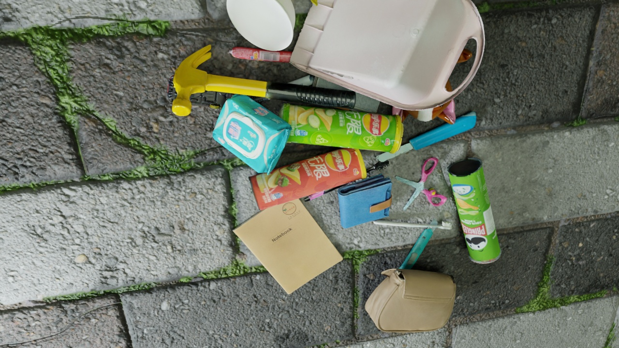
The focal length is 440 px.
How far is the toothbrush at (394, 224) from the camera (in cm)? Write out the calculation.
Opposite edges: (373, 221), (452, 226)
True span parallel to the image plane ≈ 17.1 cm
Apparent span = √((452 − 373)² + (226 − 221)²) = 79 px
Distance from the camera = focal length × true span / apparent span = 440 × 17.1 / 79 = 95.2 cm
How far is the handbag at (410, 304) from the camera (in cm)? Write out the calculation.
Opposite edges: (366, 301), (454, 301)
True span parallel to the image plane ≈ 19.8 cm
Apparent span = 454 − 366 = 88 px
Distance from the camera = focal length × true span / apparent span = 440 × 19.8 / 88 = 99.0 cm
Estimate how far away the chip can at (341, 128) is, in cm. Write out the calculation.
Opposite edges: (279, 115), (403, 129)
True span parallel to the image plane ≈ 22.4 cm
Apparent span = √((403 − 279)² + (129 − 115)²) = 125 px
Distance from the camera = focal length × true span / apparent span = 440 × 22.4 / 125 = 78.8 cm
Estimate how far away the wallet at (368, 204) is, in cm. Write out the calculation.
Opposite edges: (339, 207), (391, 193)
True span parallel to the image plane ≈ 10.7 cm
Apparent span = √((391 − 339)² + (207 − 193)²) = 54 px
Distance from the camera = focal length × true span / apparent span = 440 × 10.7 / 54 = 87.2 cm
